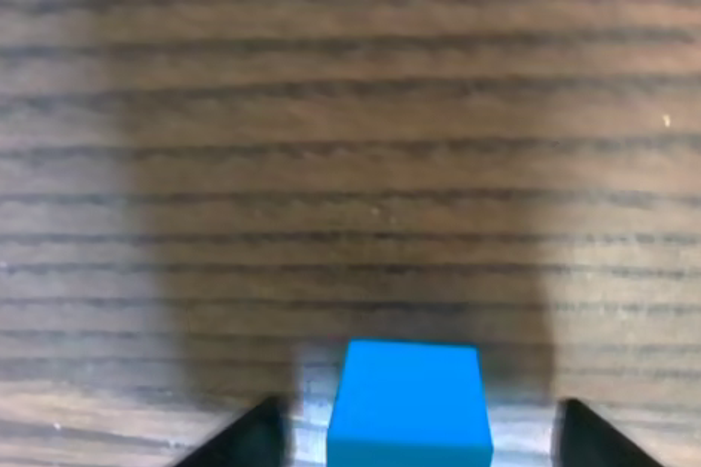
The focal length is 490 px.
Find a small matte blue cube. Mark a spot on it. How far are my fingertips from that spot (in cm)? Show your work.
Where the fingertips would meet: at (421, 422), depth ≈ 9.9 cm
Small matte blue cube: at (408, 436), depth ≈ 7.8 cm
Ahead = object depth − fingertip depth = 7.8 − 9.9 = -2.1 cm
Right of the fingertips ≈ -0.2 cm
Down from the fingertips ≈ -0.4 cm
Distance = √(ahead² + right² + down²) = √((-2.1)² + (-0.2)² + (-0.4)²) = 2.1 cm
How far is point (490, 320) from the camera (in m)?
0.102
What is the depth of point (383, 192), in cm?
9.0
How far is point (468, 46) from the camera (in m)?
0.080
